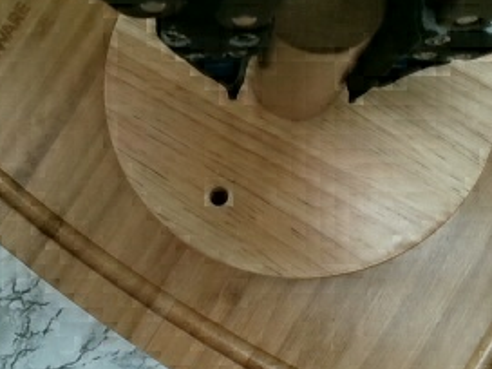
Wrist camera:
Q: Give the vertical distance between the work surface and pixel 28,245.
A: 18 millimeters
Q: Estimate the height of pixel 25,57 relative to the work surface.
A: 19 millimeters
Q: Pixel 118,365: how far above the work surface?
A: 0 millimeters
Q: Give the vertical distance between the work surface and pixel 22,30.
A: 19 millimeters
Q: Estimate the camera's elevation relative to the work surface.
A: 244 millimeters
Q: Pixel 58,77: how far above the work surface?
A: 19 millimeters
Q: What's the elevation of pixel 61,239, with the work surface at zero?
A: 18 millimeters
